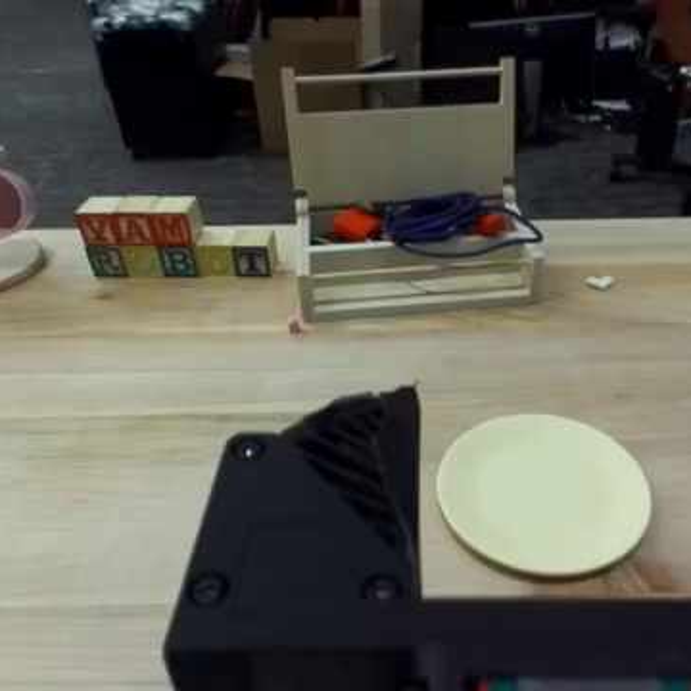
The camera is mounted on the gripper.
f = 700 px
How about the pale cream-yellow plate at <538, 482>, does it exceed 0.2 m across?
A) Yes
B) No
B) No
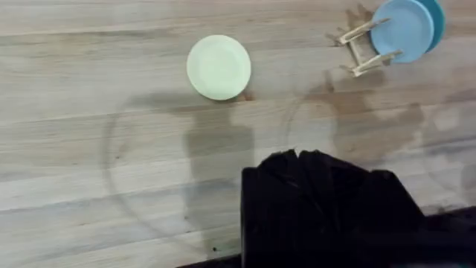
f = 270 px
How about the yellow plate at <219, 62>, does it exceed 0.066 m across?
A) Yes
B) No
A) Yes
